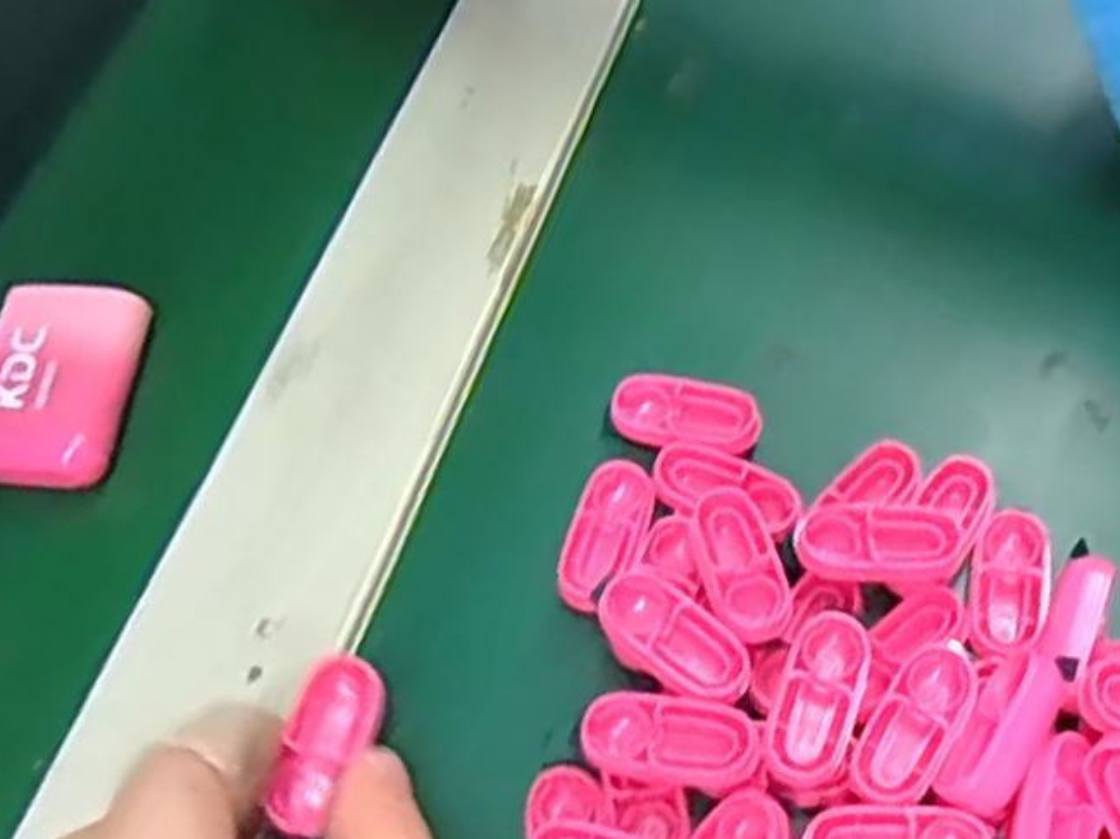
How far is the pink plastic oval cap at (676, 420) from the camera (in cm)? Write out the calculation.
Edge pixels: (609, 405), (762, 427)
Real size ≈ 3.5 cm
Apparent size = √((762 - 609)² + (427 - 405)²) = 155 px
Focal length ≈ 1270 px
Distance from the camera = focal length · real size / apparent size = 1270 · 3.5 / 155 = 28.7 cm
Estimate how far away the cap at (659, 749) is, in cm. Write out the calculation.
Edge pixels: (579, 728), (760, 757)
Real size ≈ 3.6 cm
Apparent size = √((760 - 579)² + (757 - 728)²) = 183 px
Distance from the camera = focal length · real size / apparent size = 1270 · 3.6 / 183 = 25.0 cm
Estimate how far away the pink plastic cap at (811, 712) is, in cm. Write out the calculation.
Edge pixels: (843, 612), (790, 790)
Real size ≈ 3.6 cm
Apparent size = √((843 - 790)² + (790 - 612)²) = 186 px
Distance from the camera = focal length · real size / apparent size = 1270 · 3.6 / 186 = 24.6 cm
